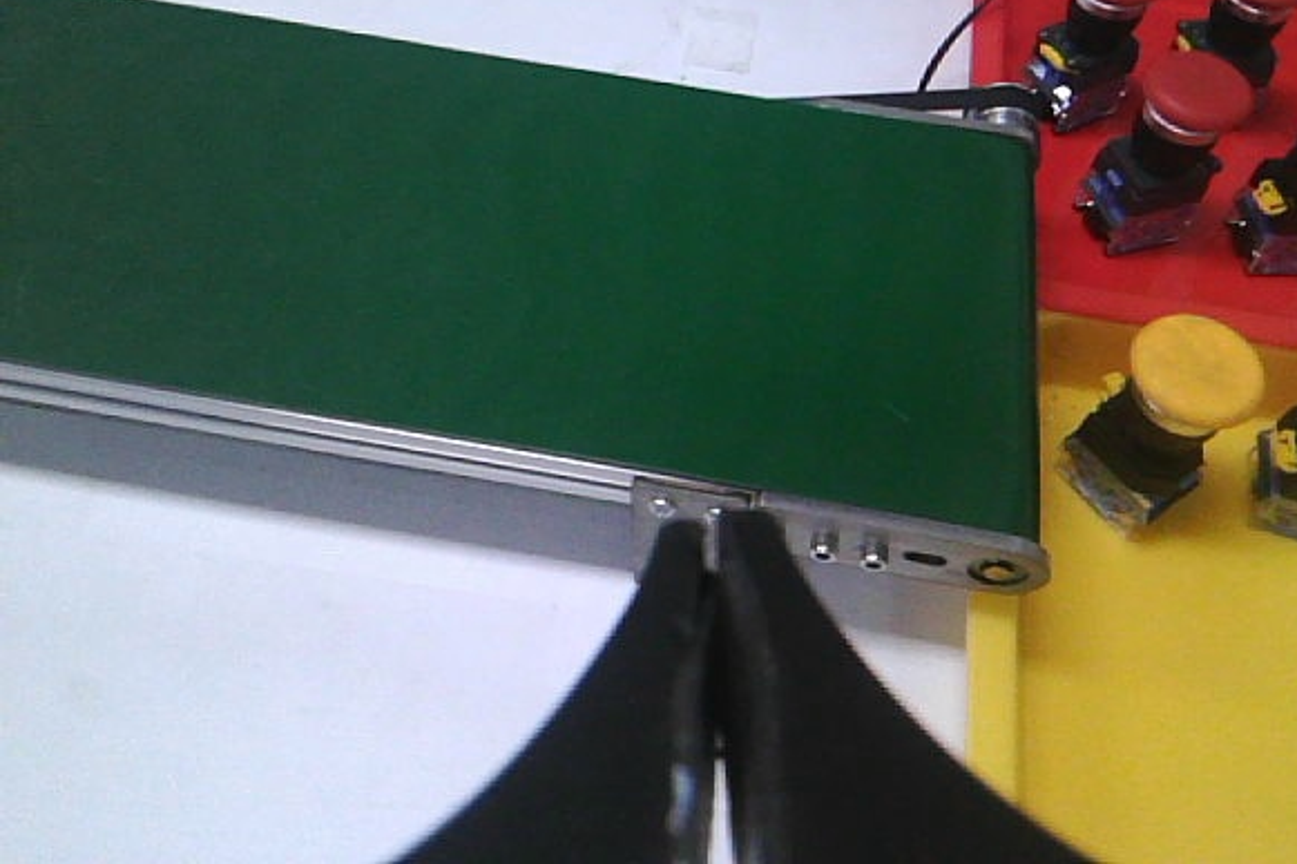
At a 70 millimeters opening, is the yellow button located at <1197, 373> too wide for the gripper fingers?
No.

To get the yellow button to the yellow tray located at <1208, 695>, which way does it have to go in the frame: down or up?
Down.

